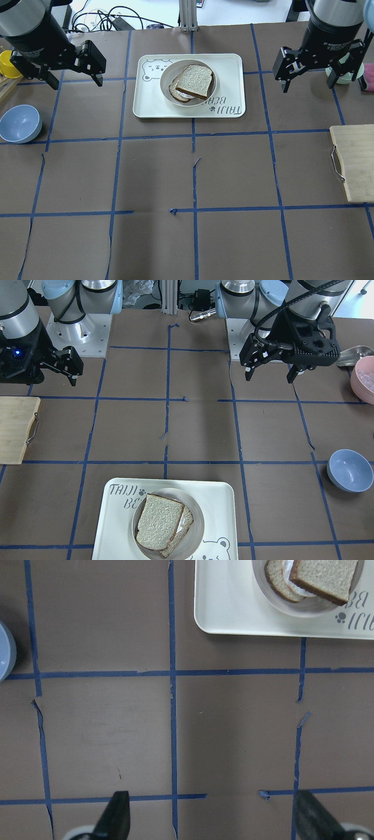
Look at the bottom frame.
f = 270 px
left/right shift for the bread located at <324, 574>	20 centimetres to the right
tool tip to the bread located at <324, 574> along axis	30 centimetres
